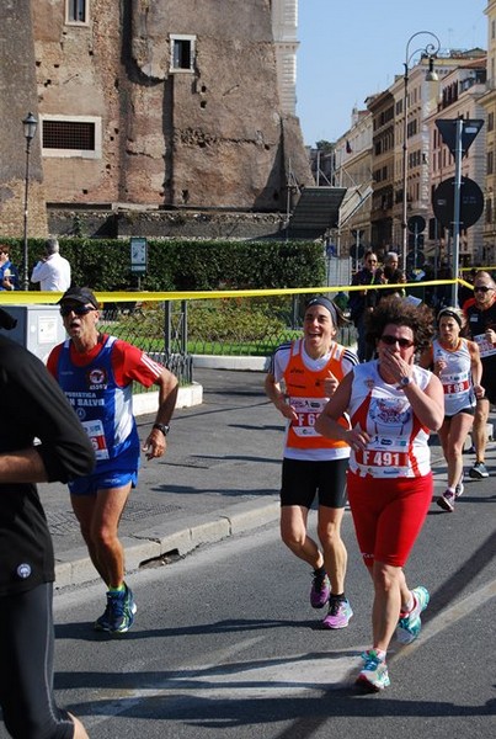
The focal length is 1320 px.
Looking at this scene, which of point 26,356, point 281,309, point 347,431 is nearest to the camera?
point 26,356

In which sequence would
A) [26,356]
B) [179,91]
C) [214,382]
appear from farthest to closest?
[179,91] > [214,382] > [26,356]

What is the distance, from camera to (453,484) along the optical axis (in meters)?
11.3

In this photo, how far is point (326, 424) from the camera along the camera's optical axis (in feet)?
21.0

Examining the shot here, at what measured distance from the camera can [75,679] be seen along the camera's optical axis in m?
6.19

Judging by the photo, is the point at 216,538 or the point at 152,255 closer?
the point at 216,538

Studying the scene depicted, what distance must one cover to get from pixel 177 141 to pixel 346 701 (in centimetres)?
4579

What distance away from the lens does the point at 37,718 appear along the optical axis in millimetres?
3820

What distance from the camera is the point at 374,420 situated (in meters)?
6.26

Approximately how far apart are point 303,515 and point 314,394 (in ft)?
2.30

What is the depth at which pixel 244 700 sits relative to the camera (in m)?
5.88

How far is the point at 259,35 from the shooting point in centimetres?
5109

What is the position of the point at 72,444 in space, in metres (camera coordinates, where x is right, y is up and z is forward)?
(-0.51, -0.22, 3.84)

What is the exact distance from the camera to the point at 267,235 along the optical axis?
48.3 metres

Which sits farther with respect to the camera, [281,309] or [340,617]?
[281,309]

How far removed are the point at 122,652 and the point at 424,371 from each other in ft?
6.89

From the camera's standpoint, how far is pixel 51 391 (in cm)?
383

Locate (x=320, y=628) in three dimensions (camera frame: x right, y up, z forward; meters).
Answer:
(0.39, -1.41, 7.17)

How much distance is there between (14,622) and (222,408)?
13.5 m

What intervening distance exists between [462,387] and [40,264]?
10469mm

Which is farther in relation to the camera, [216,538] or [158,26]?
[158,26]

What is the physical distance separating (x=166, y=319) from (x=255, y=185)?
34.7 m

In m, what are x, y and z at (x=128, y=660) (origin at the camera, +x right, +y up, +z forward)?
(-0.59, -1.44, 6.55)
